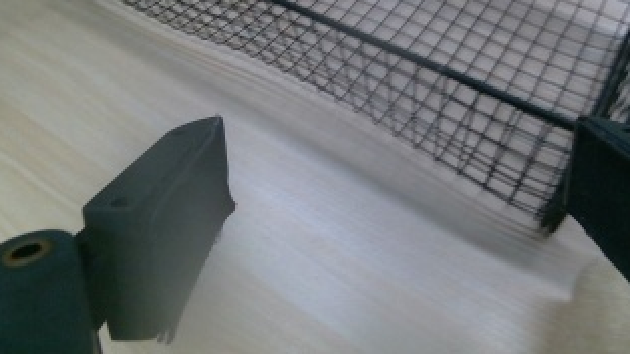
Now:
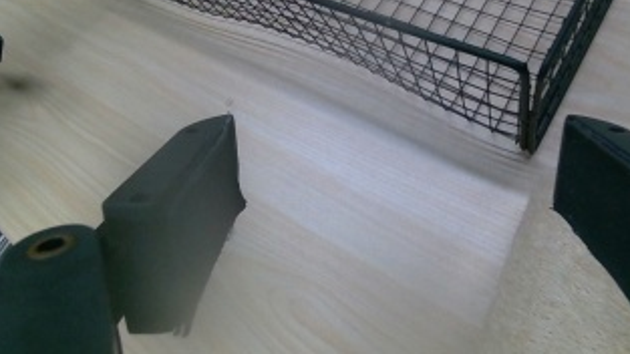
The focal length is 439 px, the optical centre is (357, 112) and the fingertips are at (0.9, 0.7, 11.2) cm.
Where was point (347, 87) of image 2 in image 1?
[341, 135]
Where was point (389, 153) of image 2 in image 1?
[391, 216]
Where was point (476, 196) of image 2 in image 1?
[490, 275]
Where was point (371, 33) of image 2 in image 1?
[382, 66]
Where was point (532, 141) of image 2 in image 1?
[554, 219]
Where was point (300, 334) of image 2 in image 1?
out of view
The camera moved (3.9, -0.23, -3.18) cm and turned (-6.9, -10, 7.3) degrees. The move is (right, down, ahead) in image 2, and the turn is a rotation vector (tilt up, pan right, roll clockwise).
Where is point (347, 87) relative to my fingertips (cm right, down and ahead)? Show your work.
Match in image 1: (341, 135)
Lens distortion: small
Corrected for the turn = (341, 135) rotated by (6.9, 10, -7.3) degrees = (418, 79)
Shift in x = 418 - 347 = 71 px
Pixels from centre = 418 - 357 = 61 px
Depth = (focal length * move right - pixels from centre * move ahead) / shift = (439 * 3.9 - 61 * (-3.18)) / 71 = (1712.1 - (-193.98)) / 71 = 1906.08 / 71 = 26.8 cm
Right of the camera = (x - centre x) * depth / focal length = (347 - 357) * 26.8 / 439 = -0.6 cm
Down from the camera = (y - centre y) * depth / focal length = (87 - 112) * 26.8 / 439 = -1.5 cm
From the fingertips = (right, down, depth) - fingertips = (-0.6, -1.5, 26.8) - (0.9, 0.7, 11.2) = (-1.5, -2.2, 15.6) cm
Would the fingertips close on that exact spot? no
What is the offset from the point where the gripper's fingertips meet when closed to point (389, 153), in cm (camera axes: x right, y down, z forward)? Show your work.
Match in image 1: (391, 216)
Lens distortion: small
Corrected for the turn = (391, 216) rotated by (6.9, 10, -7.3) degrees = (478, 154)
Shift in x = 478 - 389 = 89 px
Pixels from centre = 478 - 357 = 121 px
Depth = (focal length * move right - pixels from centre * move ahead) / shift = (439 * 3.9 - 121 * (-3.18)) / 89 = (1712.1 - (-384.78)) / 89 = 2096.88 / 89 = 23.6 cm
Right of the camera = (x - centre x) * depth / focal length = (389 - 357) * 23.6 / 439 = 1.7 cm
Down from the camera = (y - centre y) * depth / focal length = (153 - 112) * 23.6 / 439 = 2.2 cm
From the fingertips = (right, down, depth) - fingertips = (1.7, 2.2, 23.6) - (0.9, 0.7, 11.2) = (0.8, 1.5, 12.4) cm
Would the fingertips close on that exact spot? no
